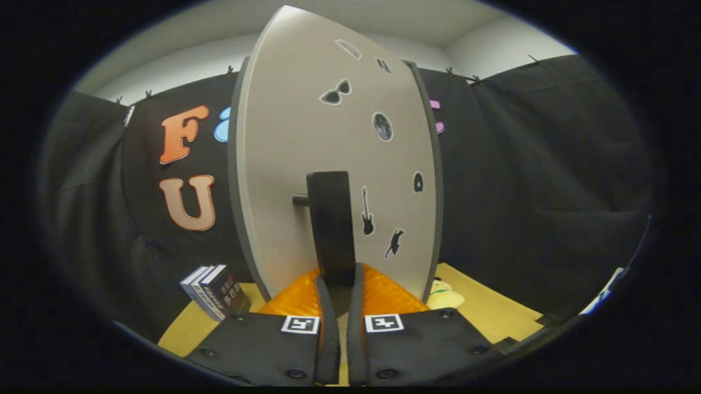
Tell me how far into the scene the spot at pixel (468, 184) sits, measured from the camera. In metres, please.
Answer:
0.994 metres
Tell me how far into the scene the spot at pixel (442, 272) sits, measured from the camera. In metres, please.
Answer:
0.891 metres
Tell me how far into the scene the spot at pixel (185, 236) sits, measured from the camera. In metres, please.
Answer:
0.782 metres
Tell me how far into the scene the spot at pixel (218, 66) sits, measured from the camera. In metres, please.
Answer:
1.112 metres
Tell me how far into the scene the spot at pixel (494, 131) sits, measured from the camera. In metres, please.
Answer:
0.946 metres
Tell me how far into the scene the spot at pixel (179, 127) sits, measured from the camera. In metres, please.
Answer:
0.736 metres
